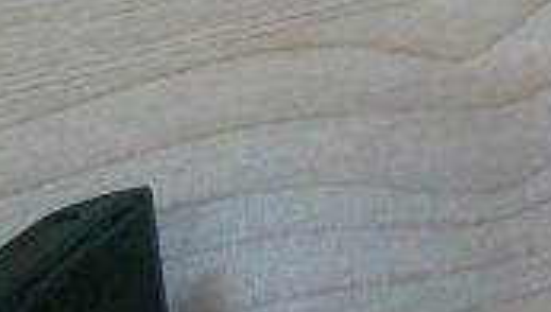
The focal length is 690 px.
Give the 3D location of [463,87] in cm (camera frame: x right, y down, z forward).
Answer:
(3.4, -1.2, 12.2)

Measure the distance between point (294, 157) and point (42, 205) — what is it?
42 millimetres

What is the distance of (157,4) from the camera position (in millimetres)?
139

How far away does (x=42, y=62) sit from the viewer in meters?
0.138

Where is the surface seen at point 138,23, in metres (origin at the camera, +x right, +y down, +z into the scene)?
(-0.024, -0.024, 0.138)

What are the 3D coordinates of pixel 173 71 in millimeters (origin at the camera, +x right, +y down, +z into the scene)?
(-17, -15, 133)

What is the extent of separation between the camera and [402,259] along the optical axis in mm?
110

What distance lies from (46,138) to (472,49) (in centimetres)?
7.7

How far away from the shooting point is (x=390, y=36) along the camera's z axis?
5.05 inches

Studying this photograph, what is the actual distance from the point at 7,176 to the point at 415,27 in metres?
0.075

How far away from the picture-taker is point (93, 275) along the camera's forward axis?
0.263 ft

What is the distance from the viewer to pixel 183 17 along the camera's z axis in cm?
13.7

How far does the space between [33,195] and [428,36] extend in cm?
7.4

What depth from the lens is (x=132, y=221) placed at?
3.46 inches

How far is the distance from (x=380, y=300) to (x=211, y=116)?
0.147ft

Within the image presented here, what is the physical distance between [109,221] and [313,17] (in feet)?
0.208

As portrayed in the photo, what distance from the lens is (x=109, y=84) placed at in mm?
133

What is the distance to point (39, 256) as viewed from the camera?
77 mm
